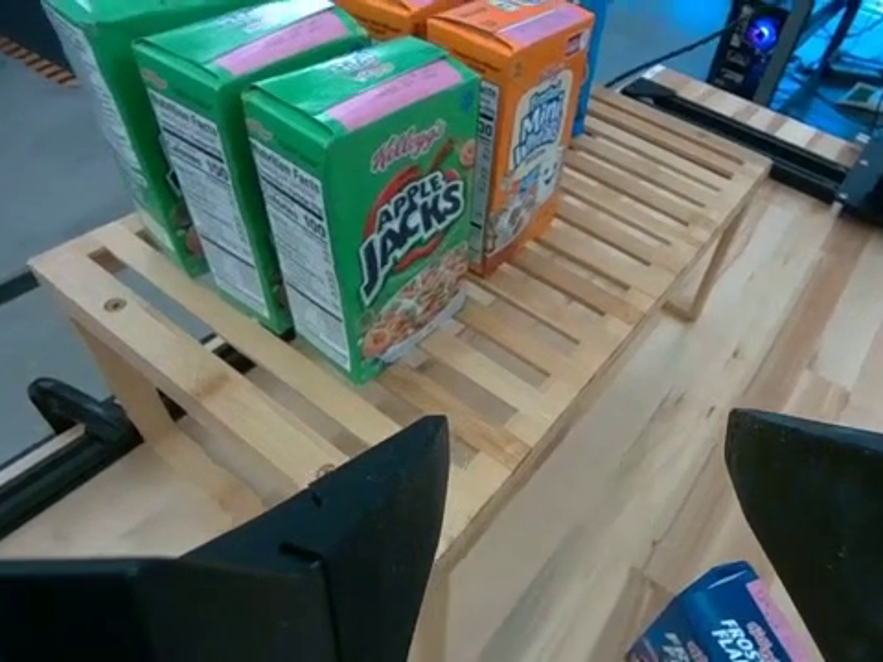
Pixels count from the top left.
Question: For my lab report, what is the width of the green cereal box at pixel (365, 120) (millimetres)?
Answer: 78 millimetres.

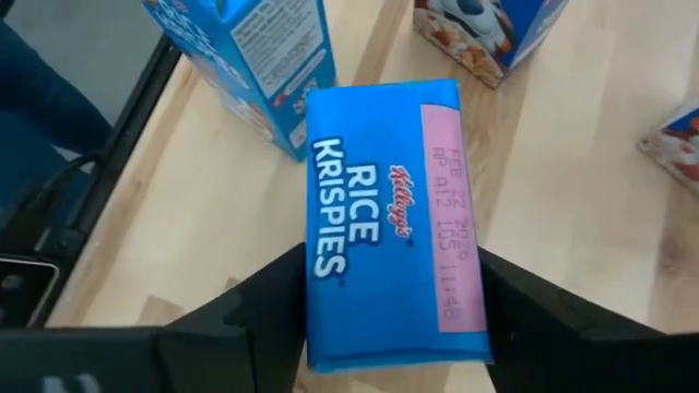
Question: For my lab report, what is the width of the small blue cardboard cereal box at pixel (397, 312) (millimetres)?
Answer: 38 millimetres.

